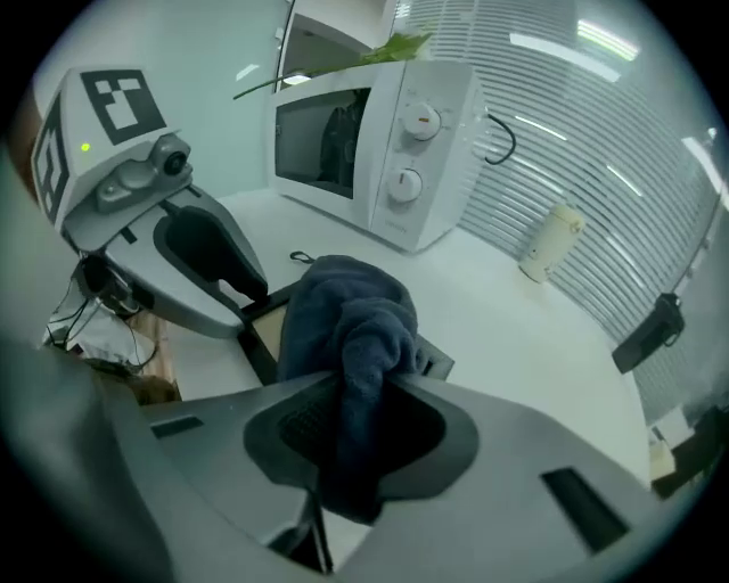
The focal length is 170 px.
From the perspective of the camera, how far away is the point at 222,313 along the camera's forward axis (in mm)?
88

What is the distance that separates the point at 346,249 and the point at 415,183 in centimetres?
12.6

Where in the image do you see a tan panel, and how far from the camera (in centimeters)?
(264, 329), 12.4 centimeters

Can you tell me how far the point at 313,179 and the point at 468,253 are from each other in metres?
0.337

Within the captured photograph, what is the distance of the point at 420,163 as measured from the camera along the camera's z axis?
0.167m

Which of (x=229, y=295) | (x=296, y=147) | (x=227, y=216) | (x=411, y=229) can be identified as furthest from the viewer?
(x=296, y=147)

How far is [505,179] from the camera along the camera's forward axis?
0.304 m

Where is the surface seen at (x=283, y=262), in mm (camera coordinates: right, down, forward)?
(-103, -33, 202)

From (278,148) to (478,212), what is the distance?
514 mm

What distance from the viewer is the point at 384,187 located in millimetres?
210

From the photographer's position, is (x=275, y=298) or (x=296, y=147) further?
(x=296, y=147)

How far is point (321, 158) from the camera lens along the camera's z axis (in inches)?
9.89

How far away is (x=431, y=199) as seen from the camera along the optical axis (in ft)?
0.598

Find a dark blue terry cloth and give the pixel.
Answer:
[343,309]

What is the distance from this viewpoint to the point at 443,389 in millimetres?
74

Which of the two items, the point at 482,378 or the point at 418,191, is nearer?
the point at 482,378

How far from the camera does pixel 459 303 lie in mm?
200

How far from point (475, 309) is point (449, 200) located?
0.168 meters

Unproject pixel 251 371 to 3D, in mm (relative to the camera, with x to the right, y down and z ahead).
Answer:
(-84, 61, 106)
